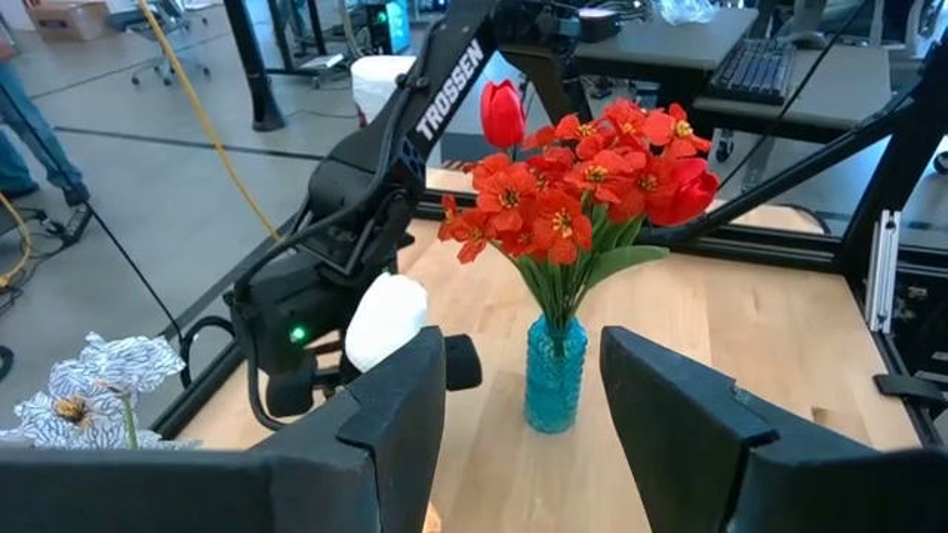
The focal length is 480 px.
<question>How far must the arm move sideways so the gripper is aligned with the blue vase at pixel (554, 347) (centimeters)?</question>
<answer>5.7 centimetres to the right</answer>
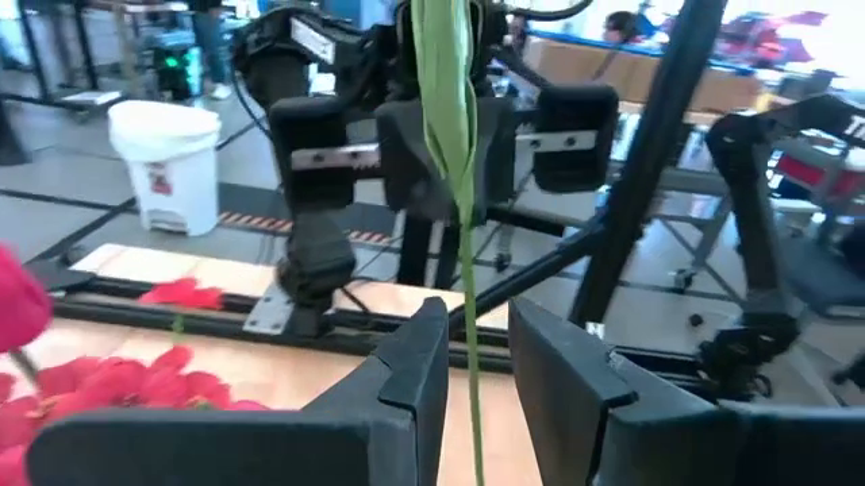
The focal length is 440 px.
<question>How far must the arm move sideways so the gripper is aligned with the red flower at pixel (179, 292) (centimeters)?</question>
<answer>14.1 centimetres to the left</answer>
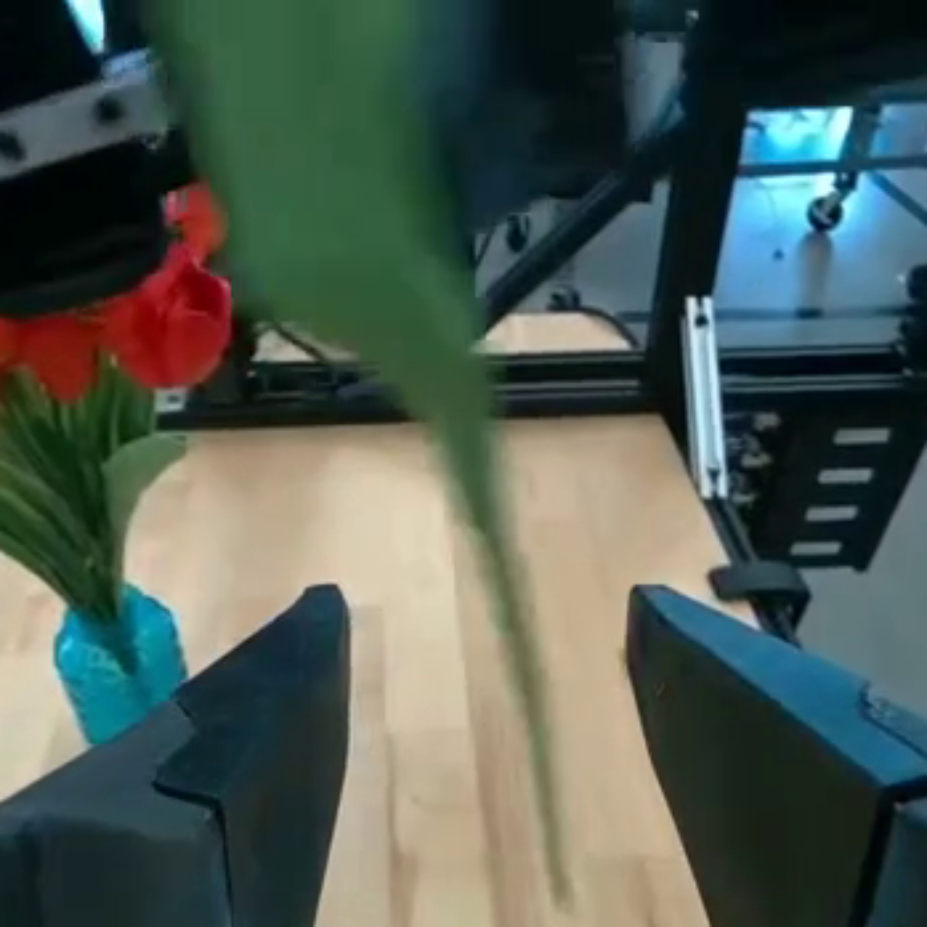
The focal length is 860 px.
<question>How far must the arm move sideways so the gripper is aligned with the blue vase at pixel (115, 691) (centimeters)?</question>
<answer>14.2 centimetres to the left</answer>
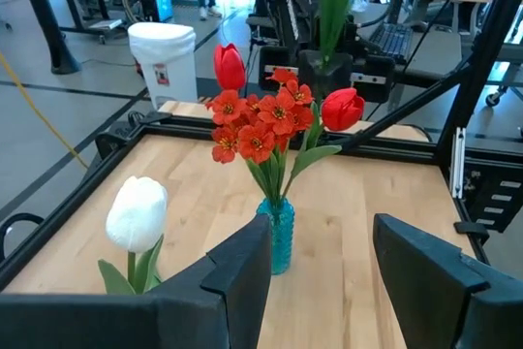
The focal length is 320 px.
<question>How far must the arm move sideways so the gripper is aligned with the white bud at pixel (137, 214) (centimeters)?</question>
<answer>10.1 centimetres to the left</answer>
